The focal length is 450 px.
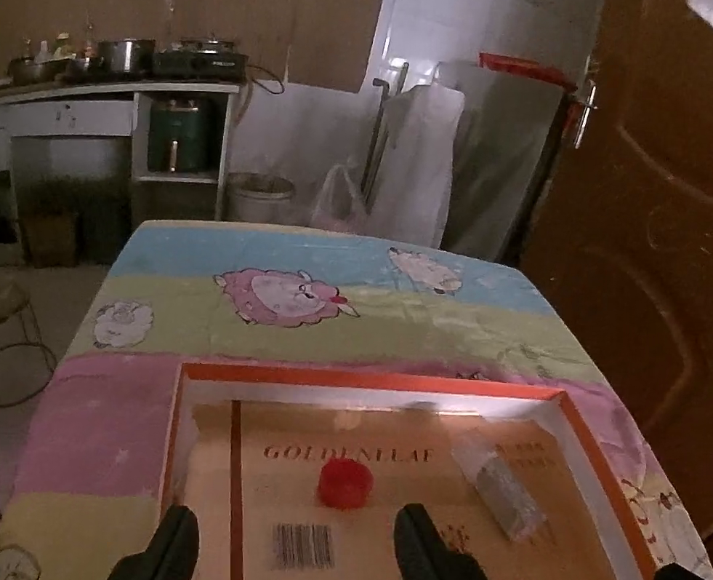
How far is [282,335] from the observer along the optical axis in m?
0.367

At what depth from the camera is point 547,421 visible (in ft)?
1.102

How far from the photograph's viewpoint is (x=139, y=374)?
285 millimetres

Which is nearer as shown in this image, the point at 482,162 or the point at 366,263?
the point at 366,263

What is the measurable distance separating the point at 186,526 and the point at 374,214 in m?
1.514

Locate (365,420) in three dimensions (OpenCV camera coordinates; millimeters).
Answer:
(7, 89, 296)

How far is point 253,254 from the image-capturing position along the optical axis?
48.8cm

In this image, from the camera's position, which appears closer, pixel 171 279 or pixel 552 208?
pixel 171 279

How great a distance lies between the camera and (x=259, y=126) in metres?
1.863

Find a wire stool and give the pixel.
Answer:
[3,349]

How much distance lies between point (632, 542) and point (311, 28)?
80.26 inches

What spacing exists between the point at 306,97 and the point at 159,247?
1621 mm

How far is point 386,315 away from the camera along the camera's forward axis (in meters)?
0.429

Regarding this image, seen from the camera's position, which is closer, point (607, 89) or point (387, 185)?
point (607, 89)

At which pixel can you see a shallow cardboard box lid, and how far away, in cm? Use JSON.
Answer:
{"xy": [589, 444], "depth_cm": 29.8}

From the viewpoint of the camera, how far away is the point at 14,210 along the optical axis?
1382 mm

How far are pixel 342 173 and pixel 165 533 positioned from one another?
1310 millimetres

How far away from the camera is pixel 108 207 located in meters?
1.573

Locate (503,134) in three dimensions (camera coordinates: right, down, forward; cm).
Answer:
(51.3, -56.2, 144.3)
